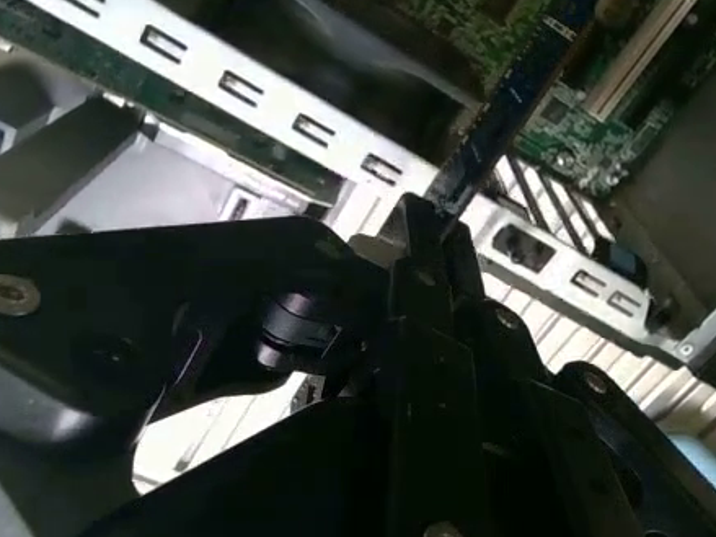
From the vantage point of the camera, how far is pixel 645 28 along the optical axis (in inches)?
11.86

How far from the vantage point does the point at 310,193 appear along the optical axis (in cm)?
29.1

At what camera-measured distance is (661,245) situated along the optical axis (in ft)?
0.970

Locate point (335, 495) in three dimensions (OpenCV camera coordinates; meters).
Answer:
(-0.002, 0.026, 0.074)

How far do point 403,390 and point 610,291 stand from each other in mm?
141

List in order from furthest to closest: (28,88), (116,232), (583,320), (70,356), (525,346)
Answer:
1. (28,88)
2. (583,320)
3. (525,346)
4. (116,232)
5. (70,356)

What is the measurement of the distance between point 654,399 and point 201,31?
0.395 meters

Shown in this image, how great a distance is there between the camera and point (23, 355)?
0.069 m

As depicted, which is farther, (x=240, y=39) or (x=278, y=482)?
(x=240, y=39)

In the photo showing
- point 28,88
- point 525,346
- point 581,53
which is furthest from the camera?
point 28,88

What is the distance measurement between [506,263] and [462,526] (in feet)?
0.457

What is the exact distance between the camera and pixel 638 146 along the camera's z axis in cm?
33.7

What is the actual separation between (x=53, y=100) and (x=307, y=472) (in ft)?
1.090

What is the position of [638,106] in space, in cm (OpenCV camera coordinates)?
(14.6, -8.4, 32.4)

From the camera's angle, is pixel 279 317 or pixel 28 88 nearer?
pixel 279 317

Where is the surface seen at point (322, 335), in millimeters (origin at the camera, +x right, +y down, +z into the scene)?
(-6, 11, 108)

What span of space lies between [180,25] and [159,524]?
13.8 centimetres

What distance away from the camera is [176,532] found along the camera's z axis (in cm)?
6.2

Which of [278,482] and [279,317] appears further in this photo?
[279,317]

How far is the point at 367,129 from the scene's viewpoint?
0.584 ft

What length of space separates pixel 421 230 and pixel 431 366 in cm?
5.3

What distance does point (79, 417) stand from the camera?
67 mm

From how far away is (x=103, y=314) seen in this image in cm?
7.9
